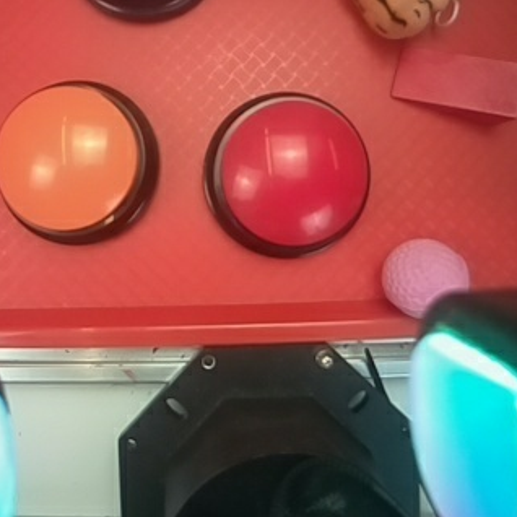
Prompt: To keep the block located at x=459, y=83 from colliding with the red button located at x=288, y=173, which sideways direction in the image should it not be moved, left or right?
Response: left

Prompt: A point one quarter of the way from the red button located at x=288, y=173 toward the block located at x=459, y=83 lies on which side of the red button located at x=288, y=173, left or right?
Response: right

